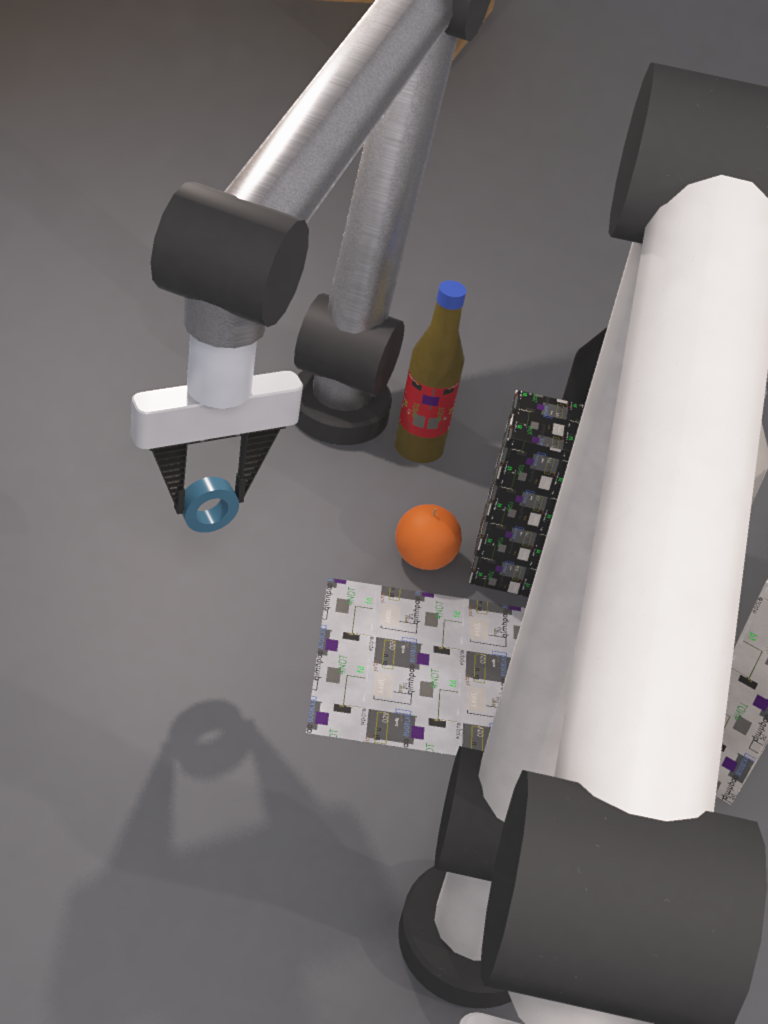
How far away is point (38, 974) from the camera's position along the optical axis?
122.4cm

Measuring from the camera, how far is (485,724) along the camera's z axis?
4.849ft

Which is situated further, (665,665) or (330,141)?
(330,141)

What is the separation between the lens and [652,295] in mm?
780

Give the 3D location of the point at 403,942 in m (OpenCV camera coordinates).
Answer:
(0.017, 0.371, 1.272)

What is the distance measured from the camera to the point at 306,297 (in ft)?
6.375

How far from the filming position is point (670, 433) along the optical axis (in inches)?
28.92

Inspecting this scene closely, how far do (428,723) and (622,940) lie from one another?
0.838 m

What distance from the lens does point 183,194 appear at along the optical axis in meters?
1.192

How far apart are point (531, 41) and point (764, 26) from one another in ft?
1.614

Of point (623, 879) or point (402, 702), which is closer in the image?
point (623, 879)

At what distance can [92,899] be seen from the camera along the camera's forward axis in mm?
1280

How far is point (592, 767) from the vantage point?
67.5 centimetres

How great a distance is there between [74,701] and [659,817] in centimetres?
87.7

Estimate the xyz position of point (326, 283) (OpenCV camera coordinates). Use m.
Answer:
(-0.077, -0.305, 1.972)

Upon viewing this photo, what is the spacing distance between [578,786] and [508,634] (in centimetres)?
89.6

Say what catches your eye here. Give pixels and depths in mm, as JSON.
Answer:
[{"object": "box", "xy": [524, 492], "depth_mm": 1509}]

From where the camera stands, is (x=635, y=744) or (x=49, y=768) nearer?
(x=635, y=744)
